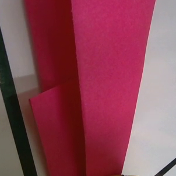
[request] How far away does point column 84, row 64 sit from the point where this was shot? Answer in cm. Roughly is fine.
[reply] 8 centimetres
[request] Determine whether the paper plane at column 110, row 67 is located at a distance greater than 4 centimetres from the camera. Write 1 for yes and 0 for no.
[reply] 1
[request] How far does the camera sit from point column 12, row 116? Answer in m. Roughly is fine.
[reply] 0.07 metres
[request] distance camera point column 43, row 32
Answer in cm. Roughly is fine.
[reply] 7 centimetres
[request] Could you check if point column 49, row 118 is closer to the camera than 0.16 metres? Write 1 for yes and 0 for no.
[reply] 1
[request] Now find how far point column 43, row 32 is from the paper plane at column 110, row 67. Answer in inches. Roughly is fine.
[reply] 1 inch
